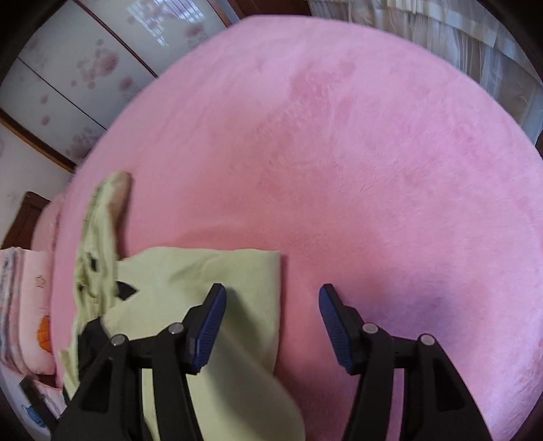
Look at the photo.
From the viewpoint of this photo, the spot at <216, 106> is 26.8 cm away.
Along the camera's viewing axis, the spot at <288, 314> is 12.8 cm out.
In camera coordinates, the spot at <262, 342> has a depth of 12.0 cm.
Looking through the camera, the spot at <421, 197> is about 11.4 cm away.
The additional distance from the camera to the spot at <137, 219>, beyond the spot at <281, 367>, is 13.7 cm.
